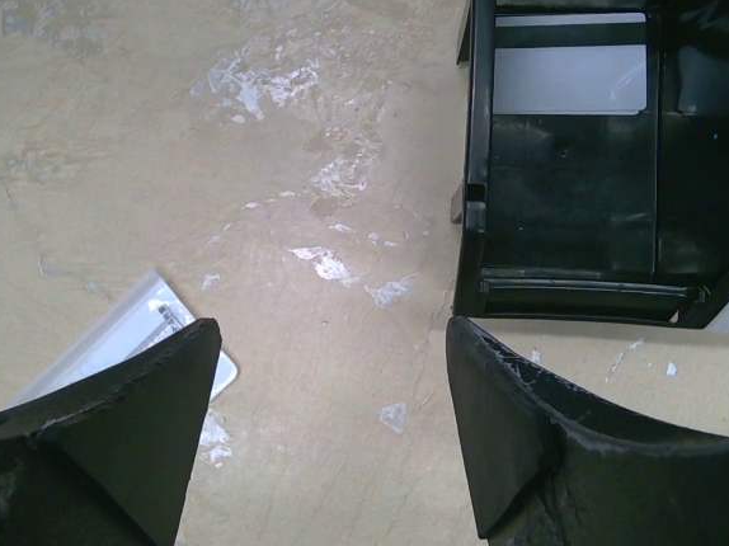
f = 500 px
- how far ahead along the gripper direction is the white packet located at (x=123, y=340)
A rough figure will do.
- 8 cm
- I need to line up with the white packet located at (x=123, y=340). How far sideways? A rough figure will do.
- left: 13 cm
